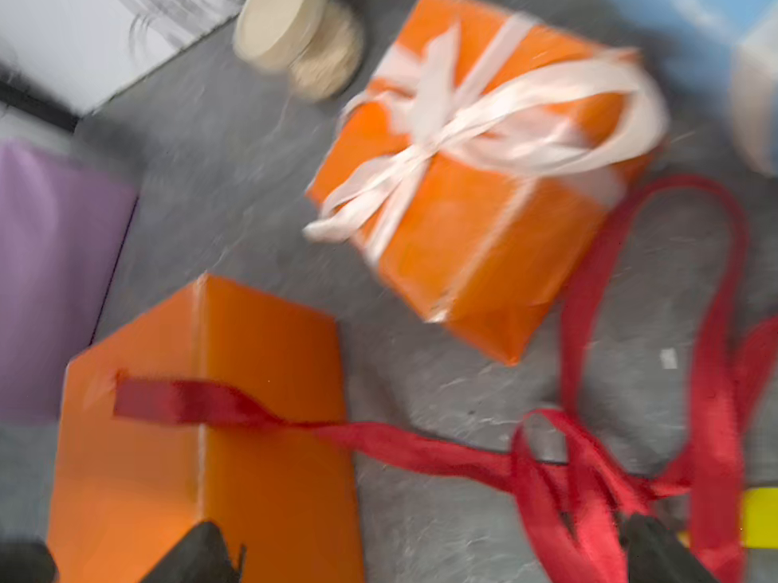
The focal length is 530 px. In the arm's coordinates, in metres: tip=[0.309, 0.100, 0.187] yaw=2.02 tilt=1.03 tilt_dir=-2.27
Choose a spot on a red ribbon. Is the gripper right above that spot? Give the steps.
Red ribbon: at (575, 494)
Spot straight below the gripper: (659, 522)
Gap right in the picture ≈ -0.034 m
Gap up in the picture ≈ 0.010 m
Picture right, in the arm's axes = (cos(yaw), sin(yaw)) = (cos(2.02), sin(2.02)) = (-0.434, 0.901)
Picture up, in the arm's axes = (-sin(yaw), cos(yaw)) = (-0.901, -0.434)
Move = gap right × picture right + gap up × picture up = -0.034 × (-0.434, 0.901) + 0.010 × (-0.901, -0.434) = (0.006, -0.035) m
Target = tip + move = (0.309, 0.100) + (0.006, -0.035) = (0.315, 0.065) m
Length of the move = √(0.006² + (-0.035)²) = 0.036 m
Lined up (within 0.02 m)? 0.036 ≥ 0.02, so no
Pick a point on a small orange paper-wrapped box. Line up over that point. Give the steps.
Small orange paper-wrapped box: at (506, 123)
Spot straight below the gripper: (659, 522)
Gap right in the picture ≈ -0.019 m
Gap up in the picture ≈ 0.146 m
Picture right, in the arm's axes = (cos(yaw), sin(yaw)) = (cos(2.02), sin(2.02)) = (-0.434, 0.901)
Picture up, in the arm's axes = (-sin(yaw), cos(yaw)) = (-0.901, -0.434)
Move = gap right × picture right + gap up × picture up = -0.019 × (-0.434, 0.901) + 0.146 × (-0.901, -0.434) = (-0.123, -0.080) m
Target = tip + move = (0.309, 0.100) + (-0.123, -0.080) = (0.186, 0.020) m
Length of the move = √((-0.123)² + (-0.080)²) = 0.147 m
Lined up already (within 0.02 m)? 0.147 ≥ 0.02, so no
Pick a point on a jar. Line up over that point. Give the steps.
Jar: at (299, 33)
Spot straight below the gripper: (659, 522)
Gap right in the picture ≈ -0.181 m
Gap up in the picture ≈ 0.294 m
Picture right, in the arm's axes = (cos(yaw), sin(yaw)) = (cos(2.02), sin(2.02)) = (-0.434, 0.901)
Picture up, in the arm's axes = (-sin(yaw), cos(yaw)) = (-0.901, -0.434)
Move = gap right × picture right + gap up × picture up = -0.181 × (-0.434, 0.901) + 0.294 × (-0.901, -0.434) = (-0.186, -0.291) m
Target = tip + move = (0.309, 0.100) + (-0.186, -0.291) = (0.123, -0.191) m
Length of the move = √((-0.186)² + (-0.291)²) = 0.345 m
Lined up already (within 0.02 m)? 0.345 ≥ 0.02, so no
